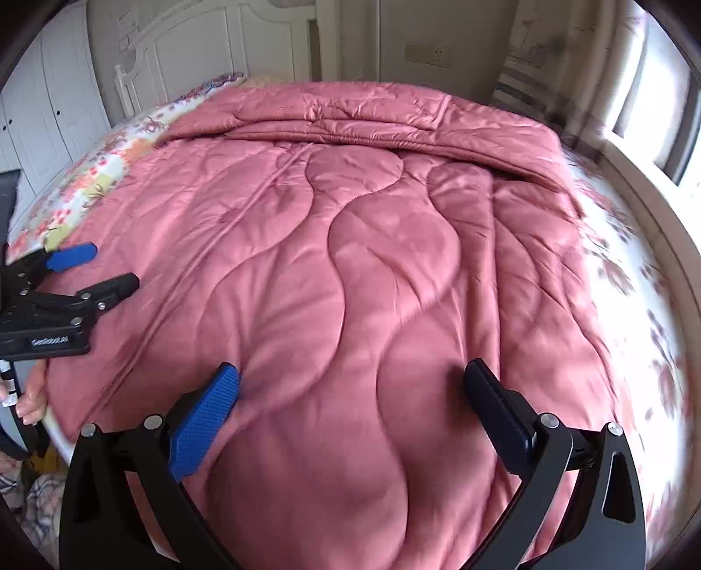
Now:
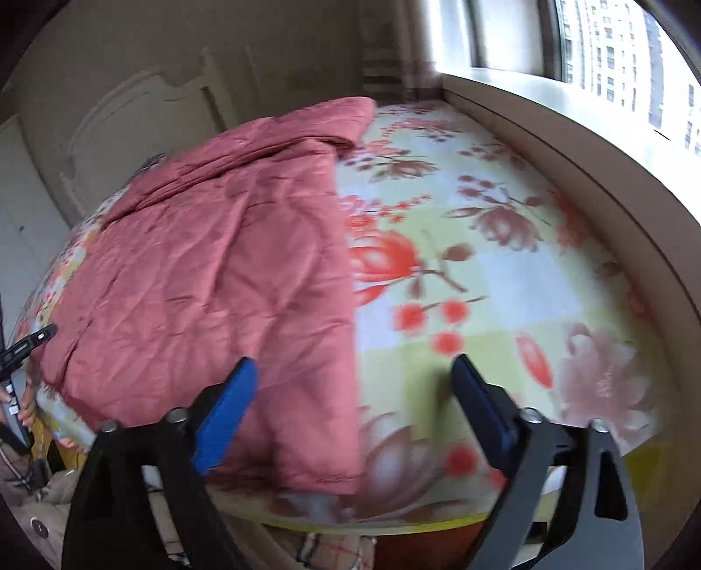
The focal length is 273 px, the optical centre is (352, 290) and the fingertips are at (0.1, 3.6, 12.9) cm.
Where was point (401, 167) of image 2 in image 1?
[610, 270]
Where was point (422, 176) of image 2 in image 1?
[627, 294]
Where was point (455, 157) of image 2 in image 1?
[639, 276]
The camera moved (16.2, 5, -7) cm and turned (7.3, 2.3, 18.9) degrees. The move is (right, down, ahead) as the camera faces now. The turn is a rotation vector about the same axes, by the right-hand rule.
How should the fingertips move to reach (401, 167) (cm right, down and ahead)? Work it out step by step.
Same point in image 1: (610, 270)
Lens distortion: too large to triangulate
Depth ≈ 23.9 cm
Right of the camera ≈ 4.6 cm
Down from the camera ≈ -11.7 cm
Offset = (right, down, depth) - fingertips = (4.6, -11.7, 23.9) - (0.1, 3.6, 12.9) = (4.5, -15.3, 11.0) cm
Would the fingertips close on that exact spot? no
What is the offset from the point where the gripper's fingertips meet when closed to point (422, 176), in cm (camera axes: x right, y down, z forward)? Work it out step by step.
Same point in image 1: (627, 294)
Lens distortion: too large to triangulate
Depth ≈ 22.4 cm
Right of the camera ≈ 6.2 cm
Down from the camera ≈ -10.2 cm
Offset = (right, down, depth) - fingertips = (6.2, -10.2, 22.4) - (0.1, 3.6, 12.9) = (6.1, -13.8, 9.5) cm
Would the fingertips close on that exact spot? no
